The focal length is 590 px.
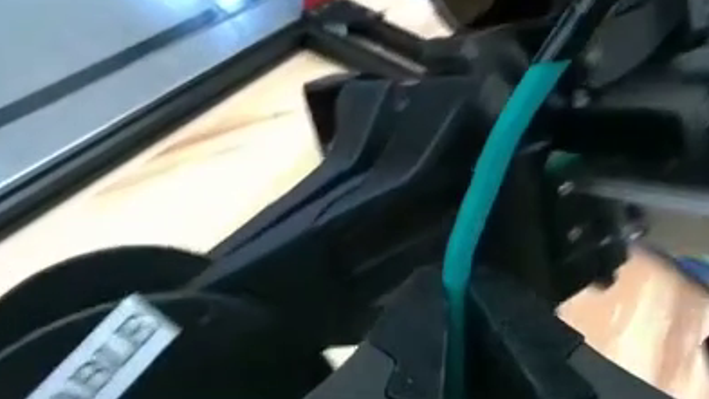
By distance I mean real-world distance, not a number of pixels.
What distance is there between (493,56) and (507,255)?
4.4 cm

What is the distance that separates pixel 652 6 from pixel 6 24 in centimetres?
229.0

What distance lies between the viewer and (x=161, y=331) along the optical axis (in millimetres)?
87

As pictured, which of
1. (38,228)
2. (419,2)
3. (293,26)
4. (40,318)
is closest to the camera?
(40,318)

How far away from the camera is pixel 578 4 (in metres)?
0.12

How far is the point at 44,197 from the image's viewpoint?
1.306ft

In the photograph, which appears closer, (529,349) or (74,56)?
(529,349)

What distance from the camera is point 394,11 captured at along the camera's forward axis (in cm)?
61.4

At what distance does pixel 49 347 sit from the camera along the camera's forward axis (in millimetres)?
85

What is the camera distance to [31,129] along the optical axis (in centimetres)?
165.8

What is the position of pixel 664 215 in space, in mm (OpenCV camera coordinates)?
(55, 3, 100)

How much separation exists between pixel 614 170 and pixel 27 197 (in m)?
0.38

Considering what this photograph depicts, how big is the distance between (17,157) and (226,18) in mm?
930

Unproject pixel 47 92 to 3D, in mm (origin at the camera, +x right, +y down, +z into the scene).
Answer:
(-902, -315, 1772)

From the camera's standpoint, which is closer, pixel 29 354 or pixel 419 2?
pixel 29 354

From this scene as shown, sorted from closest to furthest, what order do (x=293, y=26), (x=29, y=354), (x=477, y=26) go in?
(x=29, y=354)
(x=477, y=26)
(x=293, y=26)

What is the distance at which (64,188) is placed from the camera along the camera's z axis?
409 mm

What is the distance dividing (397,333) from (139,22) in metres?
2.26

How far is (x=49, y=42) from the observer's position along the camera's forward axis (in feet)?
6.42

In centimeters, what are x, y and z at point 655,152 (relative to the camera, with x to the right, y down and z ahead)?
(5.6, -0.9, 10.4)

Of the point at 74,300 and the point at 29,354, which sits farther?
the point at 74,300

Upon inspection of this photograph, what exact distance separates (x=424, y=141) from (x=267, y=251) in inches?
1.51

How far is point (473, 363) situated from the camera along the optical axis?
0.09m
